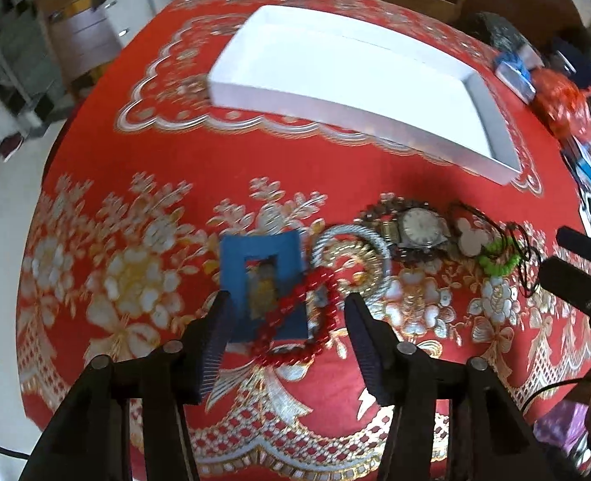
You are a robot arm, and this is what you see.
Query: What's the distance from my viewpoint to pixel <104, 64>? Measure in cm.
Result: Around 54.4cm.
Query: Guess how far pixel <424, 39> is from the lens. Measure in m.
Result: I'd say 0.335m.
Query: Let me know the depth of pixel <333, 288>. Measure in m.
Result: It's 0.160m away.
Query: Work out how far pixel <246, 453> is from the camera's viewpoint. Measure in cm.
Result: Somewhere near 13.0cm.
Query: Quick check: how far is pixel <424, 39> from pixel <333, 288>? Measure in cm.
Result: Roughly 50.2cm.
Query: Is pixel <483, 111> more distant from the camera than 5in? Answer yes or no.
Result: yes
